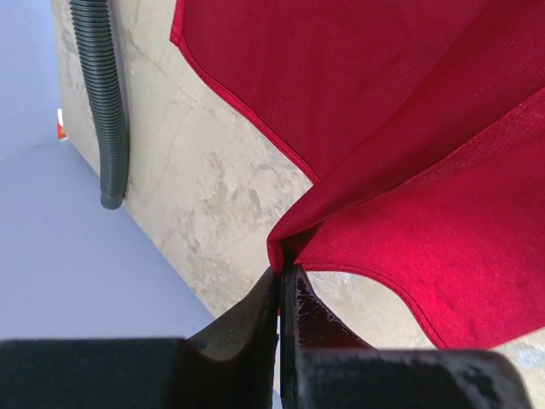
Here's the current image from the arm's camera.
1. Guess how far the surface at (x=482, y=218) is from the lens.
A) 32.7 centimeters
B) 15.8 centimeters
B)
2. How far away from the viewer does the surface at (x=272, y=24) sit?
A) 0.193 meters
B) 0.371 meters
A)
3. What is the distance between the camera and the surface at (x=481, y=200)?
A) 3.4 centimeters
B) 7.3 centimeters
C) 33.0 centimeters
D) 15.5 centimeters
D)
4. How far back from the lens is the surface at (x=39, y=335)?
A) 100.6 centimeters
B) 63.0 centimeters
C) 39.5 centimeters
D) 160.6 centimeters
C)
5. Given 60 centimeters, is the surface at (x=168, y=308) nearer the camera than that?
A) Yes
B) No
A)
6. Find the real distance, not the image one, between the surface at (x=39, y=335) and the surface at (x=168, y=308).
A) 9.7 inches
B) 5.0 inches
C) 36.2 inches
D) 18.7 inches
B)
